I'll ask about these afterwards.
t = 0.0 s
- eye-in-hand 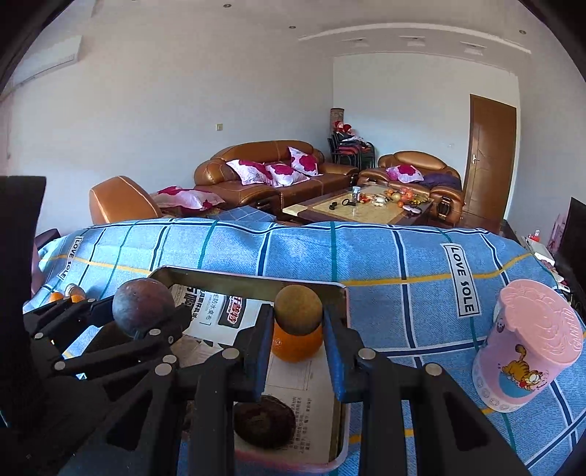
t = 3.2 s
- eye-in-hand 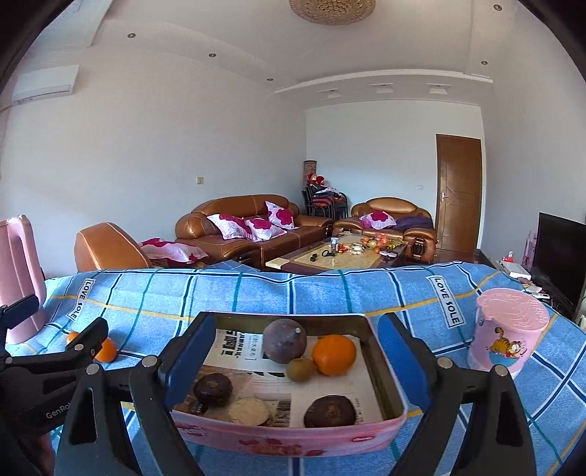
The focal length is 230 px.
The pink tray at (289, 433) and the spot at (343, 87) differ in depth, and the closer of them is the pink tray at (289, 433).
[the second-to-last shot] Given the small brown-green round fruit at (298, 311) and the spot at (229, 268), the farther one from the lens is the spot at (229, 268).
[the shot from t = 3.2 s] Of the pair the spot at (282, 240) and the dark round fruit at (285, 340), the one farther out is the spot at (282, 240).
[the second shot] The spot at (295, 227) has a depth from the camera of 3.15 m.
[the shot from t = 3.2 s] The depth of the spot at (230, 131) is 2.75 m.
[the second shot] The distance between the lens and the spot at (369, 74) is 2.53 m.
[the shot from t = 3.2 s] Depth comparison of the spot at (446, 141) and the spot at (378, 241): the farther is the spot at (446, 141).
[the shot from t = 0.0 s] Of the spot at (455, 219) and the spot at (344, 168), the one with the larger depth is the spot at (344, 168).
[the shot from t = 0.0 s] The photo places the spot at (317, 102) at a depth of 3.38 m.
